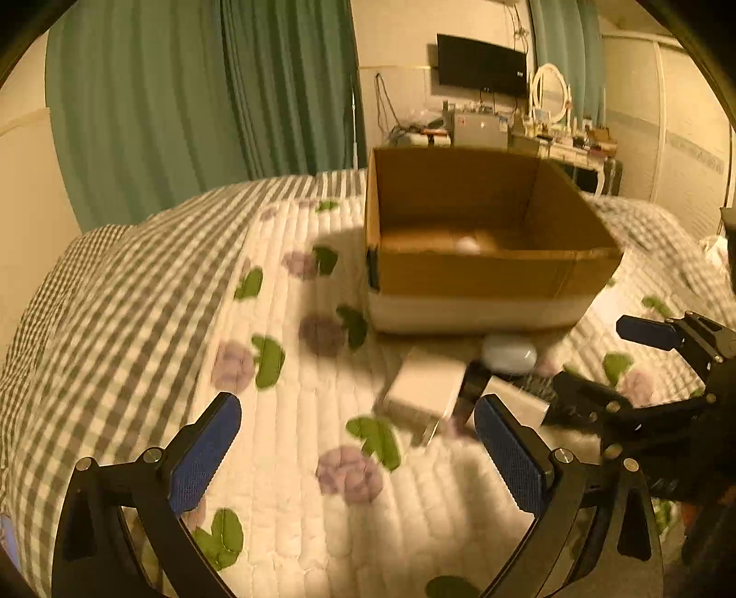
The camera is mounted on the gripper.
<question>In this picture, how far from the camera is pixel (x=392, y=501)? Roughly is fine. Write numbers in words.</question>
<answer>six inches</answer>
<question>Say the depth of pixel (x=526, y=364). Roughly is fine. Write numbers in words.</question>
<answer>eight inches</answer>
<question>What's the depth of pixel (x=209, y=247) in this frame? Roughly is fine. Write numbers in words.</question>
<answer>eleven inches</answer>
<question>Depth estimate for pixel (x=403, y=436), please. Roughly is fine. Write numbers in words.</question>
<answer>seven inches</answer>
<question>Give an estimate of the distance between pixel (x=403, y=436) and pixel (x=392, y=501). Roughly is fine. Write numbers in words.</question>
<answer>two inches</answer>
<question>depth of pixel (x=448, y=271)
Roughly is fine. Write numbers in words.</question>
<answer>seven inches</answer>
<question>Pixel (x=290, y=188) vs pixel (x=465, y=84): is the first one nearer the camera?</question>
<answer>yes</answer>
